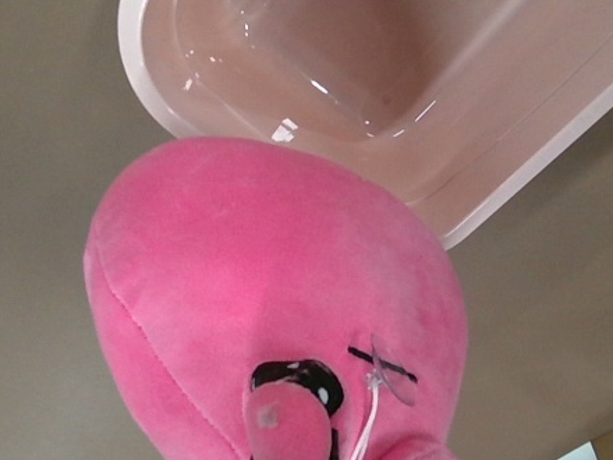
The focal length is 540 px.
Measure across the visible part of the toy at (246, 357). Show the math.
Actual span ~ 12.8 cm
Endpoints: (132, 413), (448, 260)
Span in pixels = sqrt((448 - 132)**2 + (413 - 260)**2) = 351 px
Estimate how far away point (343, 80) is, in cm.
42.0
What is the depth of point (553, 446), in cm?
68.3
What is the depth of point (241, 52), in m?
0.406
